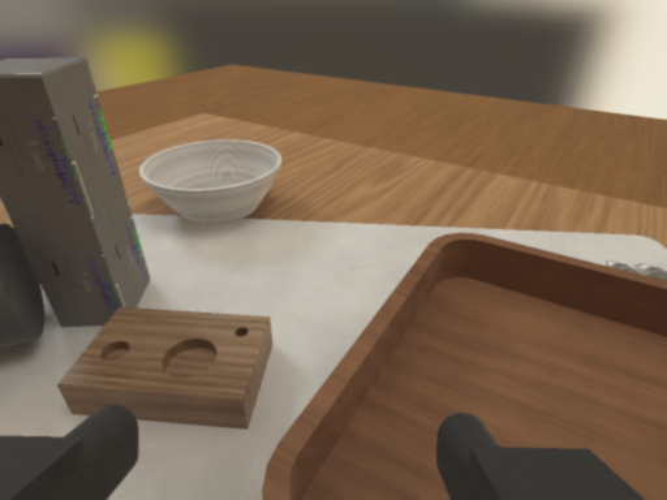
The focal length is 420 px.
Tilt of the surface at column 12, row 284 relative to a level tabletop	90°
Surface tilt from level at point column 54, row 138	90°
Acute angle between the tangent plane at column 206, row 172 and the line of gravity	33°
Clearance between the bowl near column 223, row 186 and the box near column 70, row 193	1.7 inches
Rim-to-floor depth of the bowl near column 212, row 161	1.0 inches
